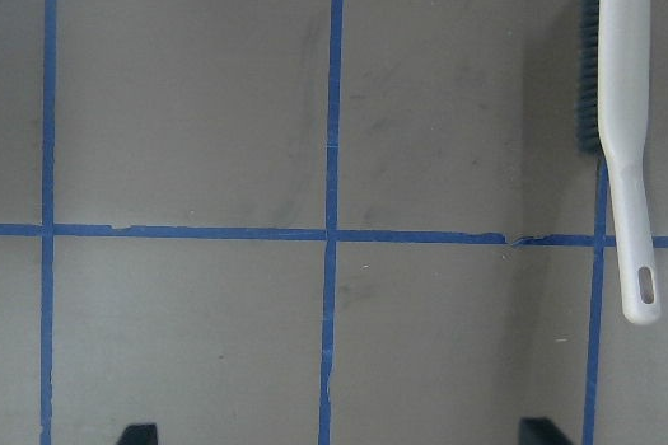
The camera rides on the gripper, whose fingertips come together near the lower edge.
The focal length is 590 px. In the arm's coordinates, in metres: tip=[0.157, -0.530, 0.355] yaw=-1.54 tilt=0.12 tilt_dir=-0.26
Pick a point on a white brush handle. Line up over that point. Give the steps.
White brush handle: pixel (624, 52)
Where the gripper would land: (295, 295)
Gap right in the picture ≈ 0.256 m
Gap up in the picture ≈ 0.187 m
Picture right, in the arm's axes = (cos(yaw), sin(yaw)) = (cos(-1.54), sin(-1.54)) = (0.031, -1.000)
Picture up, in the arm's axes = (-sin(yaw), cos(yaw)) = (1.000, 0.031)
Move = gap right · picture right + gap up · picture up = 0.256 · (0.031, -1.000) + 0.187 · (1.000, 0.031) = (0.195, -0.250) m
Goal = tip + move = (0.157, -0.530) + (0.195, -0.250) = (0.352, -0.780) m
Length of the move = √(0.195² + (-0.250)²) = 0.317 m
Lined up before the move (within 0.02 m)? 0.317 ≥ 0.02, so no
